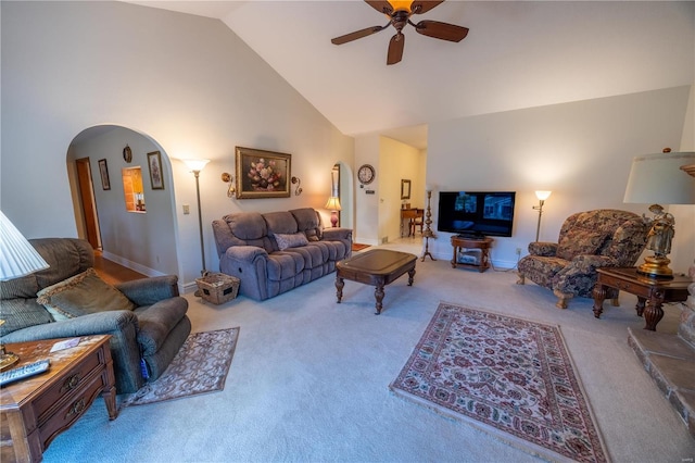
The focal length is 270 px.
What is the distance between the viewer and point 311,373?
6.61 feet

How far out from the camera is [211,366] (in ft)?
6.85

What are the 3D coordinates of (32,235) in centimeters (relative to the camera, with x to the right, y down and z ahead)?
(-271, 3, 235)

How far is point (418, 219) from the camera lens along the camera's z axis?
770cm

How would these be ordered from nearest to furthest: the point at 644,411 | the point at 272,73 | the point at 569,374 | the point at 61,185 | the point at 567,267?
the point at 644,411, the point at 569,374, the point at 61,185, the point at 567,267, the point at 272,73

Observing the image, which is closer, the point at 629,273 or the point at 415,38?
the point at 629,273

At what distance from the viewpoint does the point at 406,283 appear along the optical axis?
3916 mm

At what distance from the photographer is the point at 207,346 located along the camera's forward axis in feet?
7.72

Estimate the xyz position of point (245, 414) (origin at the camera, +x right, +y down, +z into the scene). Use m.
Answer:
(-0.61, 1.11, 1.66)

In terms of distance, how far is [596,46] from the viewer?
3037 mm

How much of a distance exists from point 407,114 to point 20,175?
497cm

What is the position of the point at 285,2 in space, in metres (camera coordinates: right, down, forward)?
(-0.73, -2.68, 3.21)

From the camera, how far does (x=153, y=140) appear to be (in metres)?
3.13

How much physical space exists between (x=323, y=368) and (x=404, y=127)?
4837mm

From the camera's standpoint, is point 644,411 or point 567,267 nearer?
point 644,411

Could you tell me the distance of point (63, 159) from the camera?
2.48 m

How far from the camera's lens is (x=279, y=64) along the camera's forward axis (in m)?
4.28

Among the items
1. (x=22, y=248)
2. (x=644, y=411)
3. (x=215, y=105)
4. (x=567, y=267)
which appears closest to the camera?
(x=22, y=248)

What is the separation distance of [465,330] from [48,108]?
13.8 ft

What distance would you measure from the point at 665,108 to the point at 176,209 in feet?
20.7

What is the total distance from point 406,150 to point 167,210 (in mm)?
5900

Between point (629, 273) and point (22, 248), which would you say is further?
point (629, 273)

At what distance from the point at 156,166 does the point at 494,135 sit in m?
5.15
